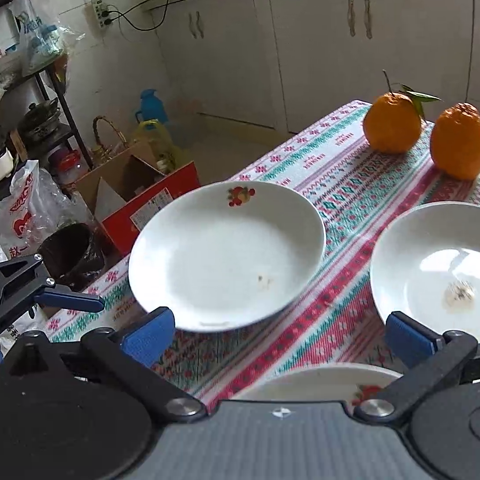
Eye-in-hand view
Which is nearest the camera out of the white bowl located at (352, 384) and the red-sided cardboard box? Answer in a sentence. Between the white bowl located at (352, 384) and the red-sided cardboard box, the lens is nearest to the white bowl.
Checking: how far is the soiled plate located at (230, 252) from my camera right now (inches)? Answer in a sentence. The distance between the lens and the soiled plate located at (230, 252) is 12.3 inches.
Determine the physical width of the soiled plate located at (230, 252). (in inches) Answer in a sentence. To fit around the soiled plate located at (230, 252), the fingers should spread 6.9 inches.
